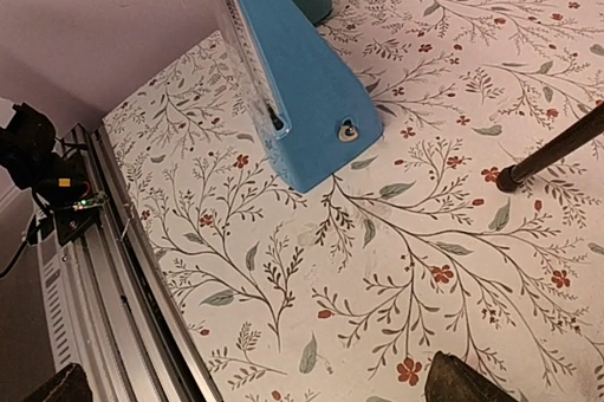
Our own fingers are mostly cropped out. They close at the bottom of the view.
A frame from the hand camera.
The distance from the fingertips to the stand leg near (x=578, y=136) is 20.5 centimetres.
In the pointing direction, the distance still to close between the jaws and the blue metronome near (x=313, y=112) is 26.2 centimetres.
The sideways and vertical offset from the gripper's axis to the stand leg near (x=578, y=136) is 17.4 centimetres right and 3.7 centimetres up.
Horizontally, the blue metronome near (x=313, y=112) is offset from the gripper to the right.
